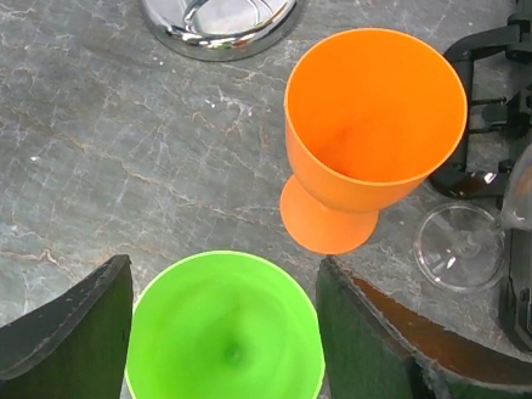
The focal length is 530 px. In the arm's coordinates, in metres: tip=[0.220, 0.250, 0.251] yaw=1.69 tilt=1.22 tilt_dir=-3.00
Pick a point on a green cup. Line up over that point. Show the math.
Green cup: pixel (226, 359)
Spot straight below the gripper: (241, 326)
Gap right in the image ≈ -0.009 m
Gap up in the image ≈ -0.018 m
Image right, in the arm's axes = (cos(yaw), sin(yaw)) = (cos(1.69), sin(1.69)) = (-0.119, 0.993)
Image up, in the arm's axes = (-sin(yaw), cos(yaw)) = (-0.993, -0.119)
Move = gap right × image right + gap up × image up = -0.009 × (-0.119, 0.993) + (-0.018) × (-0.993, -0.119) = (0.019, -0.007) m
Goal = tip + move = (0.220, 0.250) + (0.019, -0.007) = (0.239, 0.243) m
Length of the move = √(0.019² + (-0.007)²) = 0.02025 m
Lined up to begin with (within 0.02 m)? 0.02025 ≥ 0.02, so no
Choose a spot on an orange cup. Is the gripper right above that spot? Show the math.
Orange cup: pixel (377, 104)
Spot straight below the gripper: (241, 326)
Gap right in the image ≈ 0.081 m
Gap up in the image ≈ 0.122 m
Image right, in the arm's axes = (cos(yaw), sin(yaw)) = (cos(1.69), sin(1.69)) = (-0.119, 0.993)
Image up, in the arm's axes = (-sin(yaw), cos(yaw)) = (-0.993, -0.119)
Move = gap right × image right + gap up × image up = 0.081 × (-0.119, 0.993) + 0.122 × (-0.993, -0.119) = (-0.131, 0.066) m
Goal = tip + move = (0.220, 0.250) + (-0.131, 0.066) = (0.089, 0.316) m
Length of the move = √((-0.131)² + 0.066²) = 0.147 m
Lined up (within 0.02 m)? 0.147 ≥ 0.02, so no
